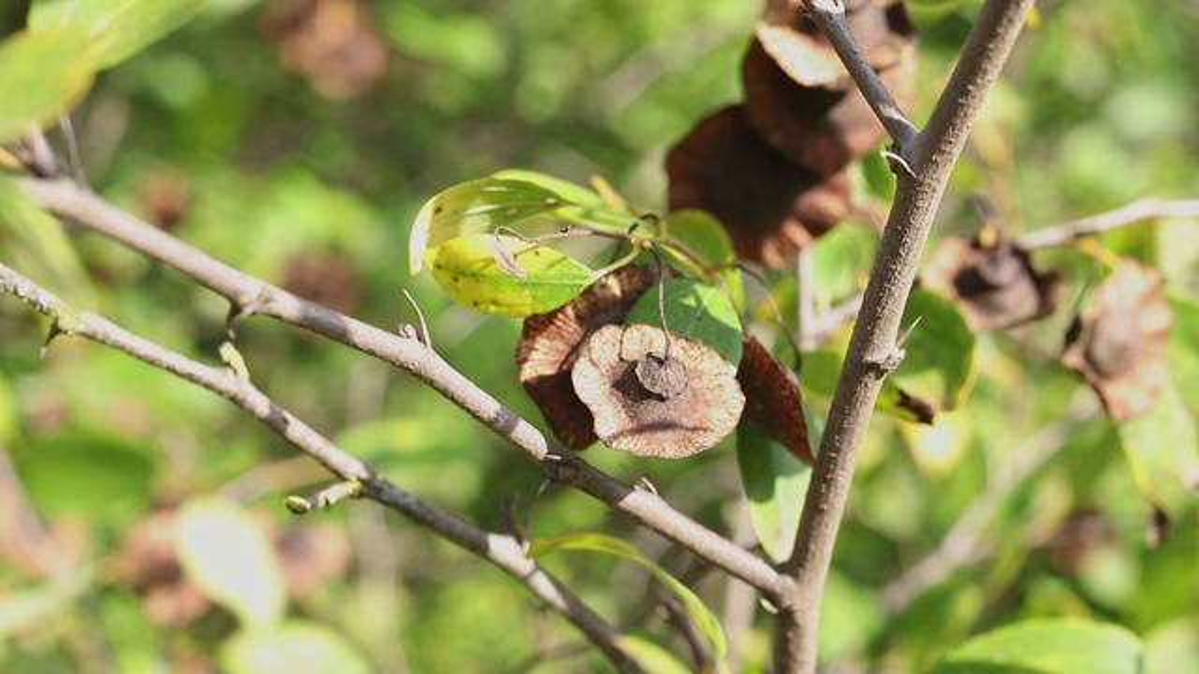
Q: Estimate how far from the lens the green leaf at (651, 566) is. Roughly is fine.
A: I'd say 0.30 m.
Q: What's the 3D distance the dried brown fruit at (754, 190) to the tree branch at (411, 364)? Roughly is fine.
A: roughly 0.09 m
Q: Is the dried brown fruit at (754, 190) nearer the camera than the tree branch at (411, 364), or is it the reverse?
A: The tree branch, by the look of it.
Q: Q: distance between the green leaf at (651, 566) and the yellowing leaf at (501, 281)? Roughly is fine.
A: Straight line: 0.05 m.
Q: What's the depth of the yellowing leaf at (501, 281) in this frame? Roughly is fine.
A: It's 0.29 m away.
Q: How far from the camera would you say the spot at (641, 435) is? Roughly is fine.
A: The spot at (641, 435) sits about 0.27 m away.
